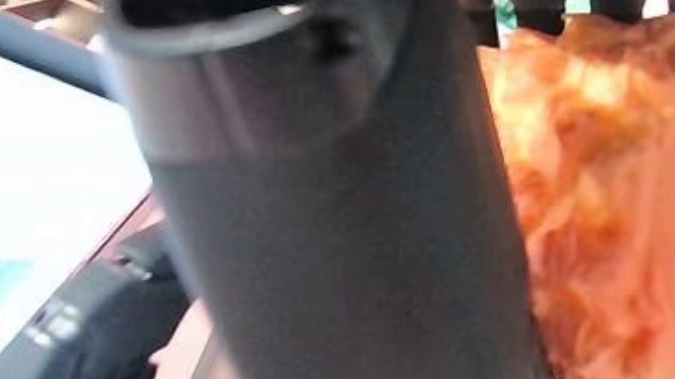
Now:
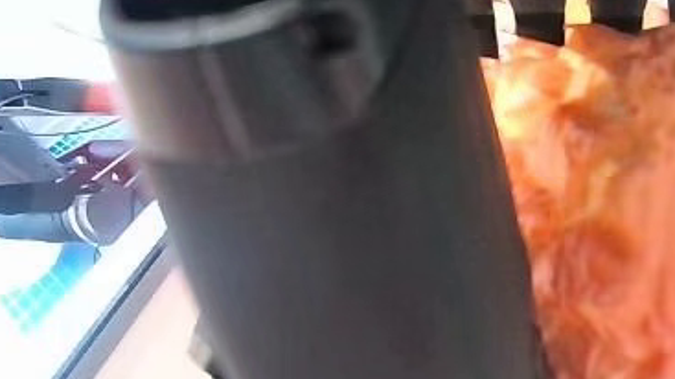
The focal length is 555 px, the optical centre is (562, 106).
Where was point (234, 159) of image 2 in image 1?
on the gripper
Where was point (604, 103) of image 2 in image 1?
moved
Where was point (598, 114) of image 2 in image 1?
moved
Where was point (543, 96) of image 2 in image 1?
moved
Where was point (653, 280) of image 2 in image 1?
moved
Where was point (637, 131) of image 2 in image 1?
moved
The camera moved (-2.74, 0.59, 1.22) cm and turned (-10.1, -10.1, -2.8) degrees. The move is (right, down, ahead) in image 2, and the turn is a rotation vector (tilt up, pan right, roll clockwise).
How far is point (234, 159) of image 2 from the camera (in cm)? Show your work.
Same point in image 1: it moves with the camera, so can't triangulate
Depth ≈ 4.7 cm
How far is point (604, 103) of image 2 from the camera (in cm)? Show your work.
Same point in image 1: it moved, so can't triangulate
Depth ≈ 9.5 cm
